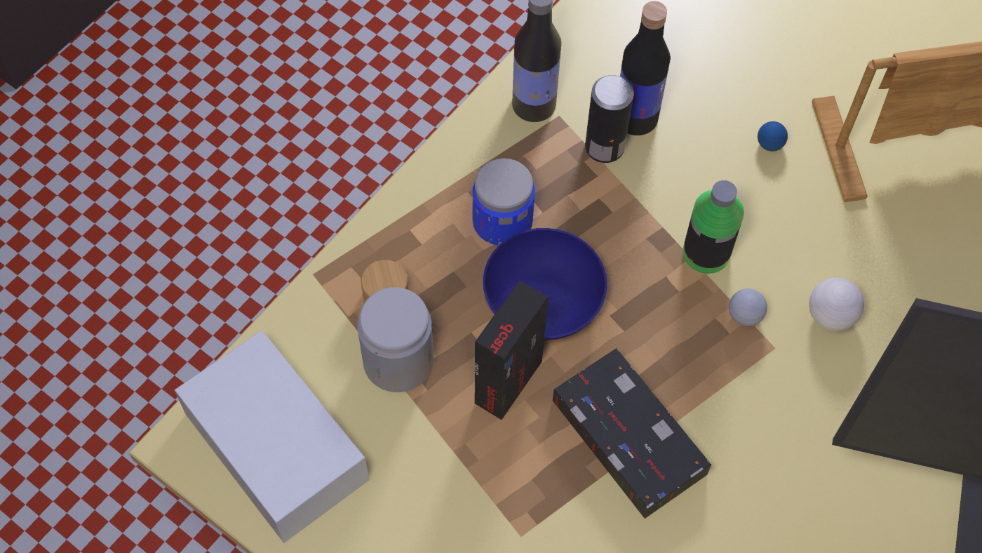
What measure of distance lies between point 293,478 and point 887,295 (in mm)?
782

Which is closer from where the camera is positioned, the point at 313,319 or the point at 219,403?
the point at 219,403

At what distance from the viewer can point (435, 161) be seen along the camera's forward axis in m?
1.964

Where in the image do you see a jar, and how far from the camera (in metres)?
[395, 340], 1.705 metres

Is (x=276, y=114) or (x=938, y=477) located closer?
(x=938, y=477)

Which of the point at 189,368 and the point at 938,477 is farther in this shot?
the point at 189,368

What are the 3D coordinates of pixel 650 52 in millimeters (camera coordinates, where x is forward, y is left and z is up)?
(1840, -198, 278)

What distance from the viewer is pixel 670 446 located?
174.3cm

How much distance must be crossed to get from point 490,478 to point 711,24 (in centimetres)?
73.8

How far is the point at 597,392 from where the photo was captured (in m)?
1.774

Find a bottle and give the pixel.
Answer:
(647,69)

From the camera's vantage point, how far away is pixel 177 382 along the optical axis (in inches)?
100.30

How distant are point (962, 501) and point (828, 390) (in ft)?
0.664

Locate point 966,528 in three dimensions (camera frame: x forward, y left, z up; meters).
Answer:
(1.730, -0.556, -0.294)

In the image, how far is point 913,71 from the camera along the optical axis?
71.52 inches

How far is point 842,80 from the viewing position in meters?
2.032

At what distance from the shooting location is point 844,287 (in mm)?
1811

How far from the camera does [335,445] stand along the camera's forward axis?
1.697 meters

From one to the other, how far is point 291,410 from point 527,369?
0.938ft
